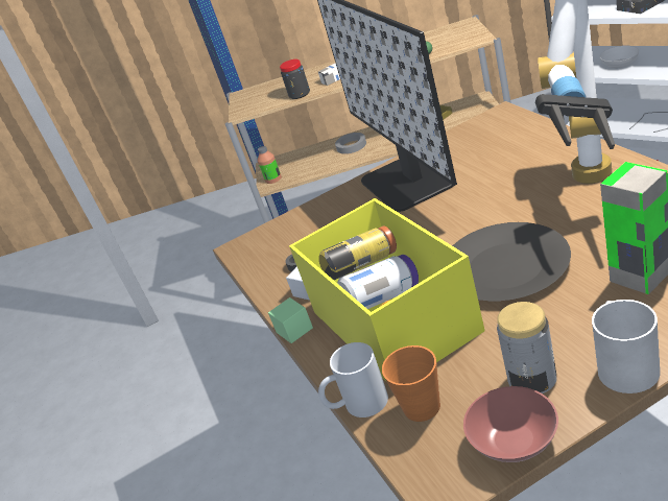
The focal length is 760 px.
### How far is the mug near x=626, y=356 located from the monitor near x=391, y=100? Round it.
Roughly 0.8 m in a straight line.

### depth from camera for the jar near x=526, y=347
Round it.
It's 1.1 m away.

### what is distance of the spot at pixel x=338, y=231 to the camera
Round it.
Approximately 1.5 m.

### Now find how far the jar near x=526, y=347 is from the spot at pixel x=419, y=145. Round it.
About 0.6 m.

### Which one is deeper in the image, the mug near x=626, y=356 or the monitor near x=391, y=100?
The monitor sits farther back.

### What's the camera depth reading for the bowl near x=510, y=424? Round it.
I'd estimate 1.2 m.

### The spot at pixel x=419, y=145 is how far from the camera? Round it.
The spot at pixel x=419, y=145 sits about 1.7 m away.

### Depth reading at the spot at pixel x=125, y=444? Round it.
Its depth is about 2.6 m.

